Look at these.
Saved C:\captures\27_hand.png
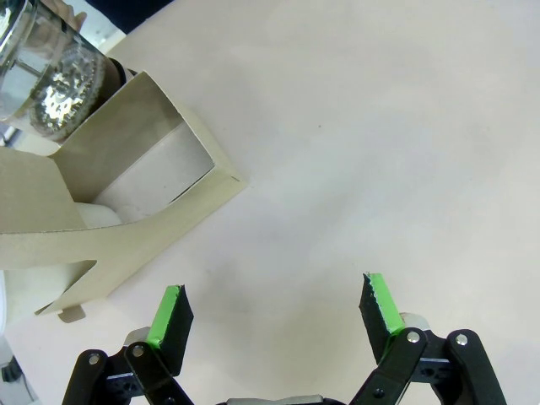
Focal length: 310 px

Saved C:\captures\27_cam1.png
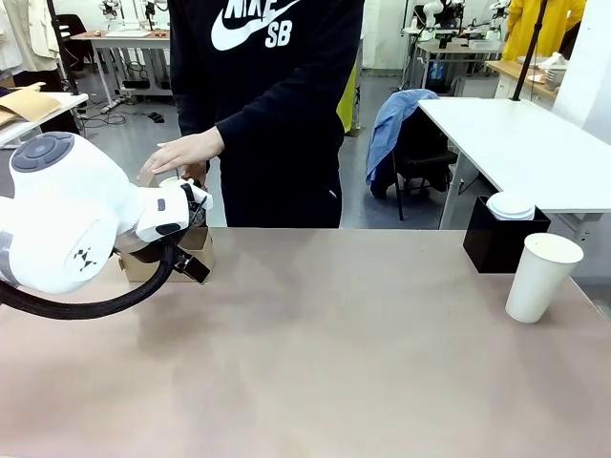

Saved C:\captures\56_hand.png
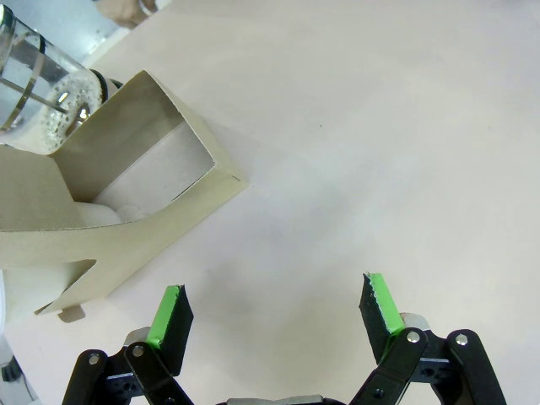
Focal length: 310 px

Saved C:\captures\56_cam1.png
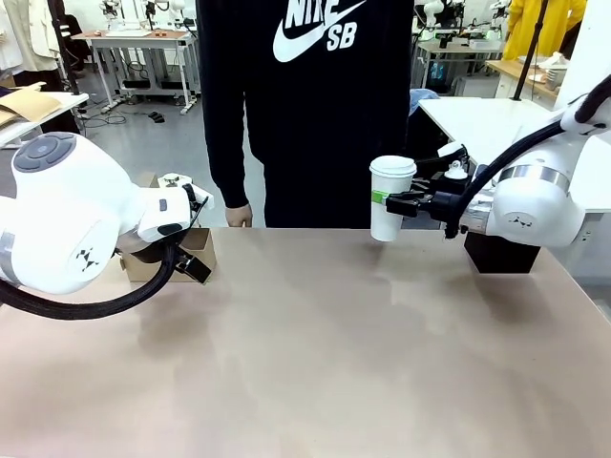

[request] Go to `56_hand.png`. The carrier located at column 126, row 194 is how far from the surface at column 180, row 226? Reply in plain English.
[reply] Just about 0.079 m.
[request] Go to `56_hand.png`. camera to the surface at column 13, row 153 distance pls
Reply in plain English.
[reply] 0.132 m or so.
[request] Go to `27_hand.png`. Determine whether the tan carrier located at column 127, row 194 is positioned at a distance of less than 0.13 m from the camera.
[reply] no
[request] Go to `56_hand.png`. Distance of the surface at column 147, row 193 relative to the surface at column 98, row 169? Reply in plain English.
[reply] roughly 0.051 m
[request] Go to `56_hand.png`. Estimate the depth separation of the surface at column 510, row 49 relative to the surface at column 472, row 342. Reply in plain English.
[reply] Around 0.144 m deeper.
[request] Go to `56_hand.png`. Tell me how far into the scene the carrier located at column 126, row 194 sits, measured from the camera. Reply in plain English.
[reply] About 0.264 m.
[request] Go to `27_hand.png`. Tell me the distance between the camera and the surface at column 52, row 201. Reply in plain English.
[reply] Maybe 0.145 m.
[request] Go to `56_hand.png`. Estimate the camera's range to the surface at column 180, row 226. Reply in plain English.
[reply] Looks like 0.227 m.
